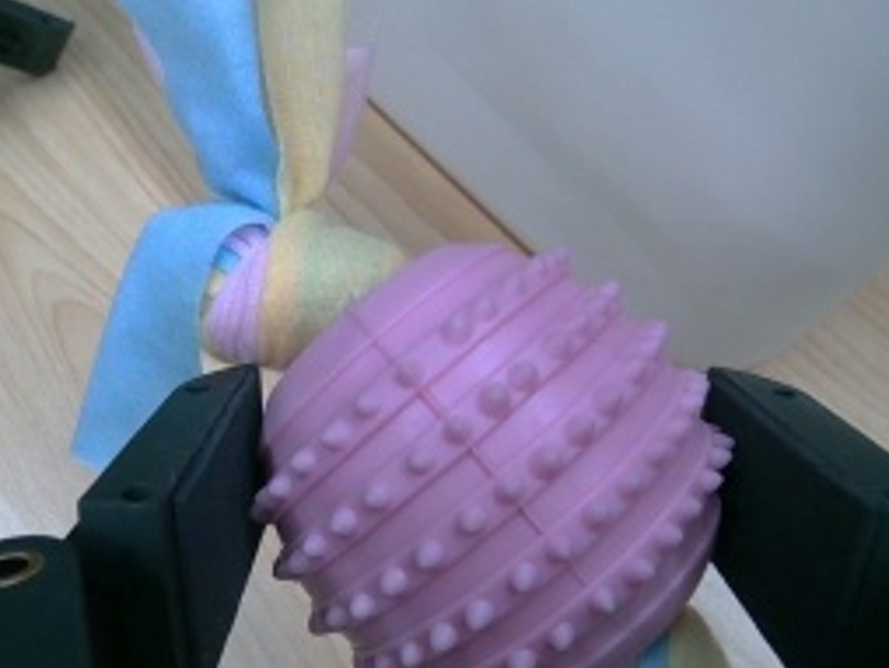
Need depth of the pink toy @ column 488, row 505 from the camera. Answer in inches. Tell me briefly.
The distance between the lens and the pink toy @ column 488, row 505 is 3.0 inches.
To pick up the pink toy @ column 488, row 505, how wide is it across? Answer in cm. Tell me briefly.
Edge to edge, the pink toy @ column 488, row 505 spans 4.8 centimeters.
